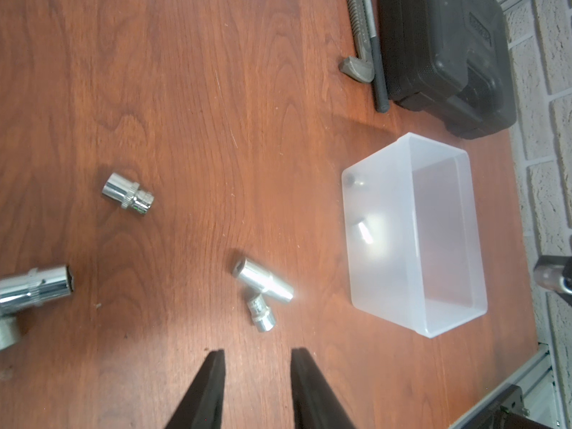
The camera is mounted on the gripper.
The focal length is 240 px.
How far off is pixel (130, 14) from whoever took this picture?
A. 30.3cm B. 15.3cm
B. 15.3cm
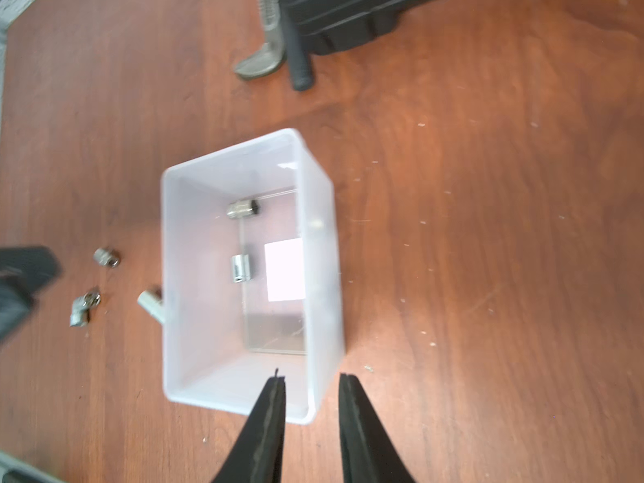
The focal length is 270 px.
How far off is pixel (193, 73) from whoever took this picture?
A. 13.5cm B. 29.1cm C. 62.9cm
B. 29.1cm
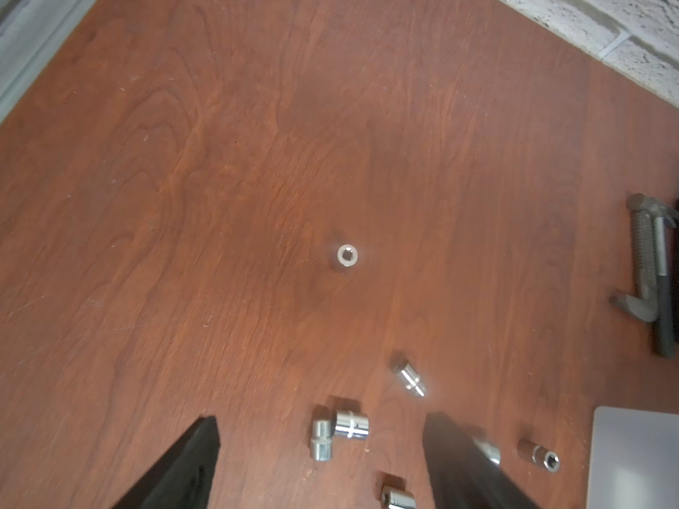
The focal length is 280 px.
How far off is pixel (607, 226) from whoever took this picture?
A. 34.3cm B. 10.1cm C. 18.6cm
A. 34.3cm
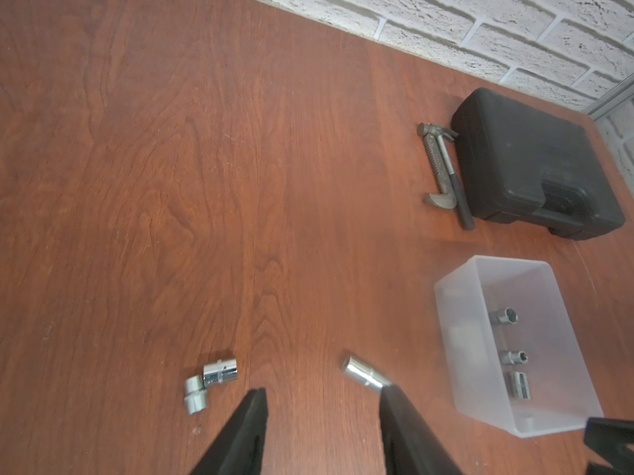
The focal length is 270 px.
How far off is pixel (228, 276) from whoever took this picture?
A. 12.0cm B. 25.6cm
B. 25.6cm
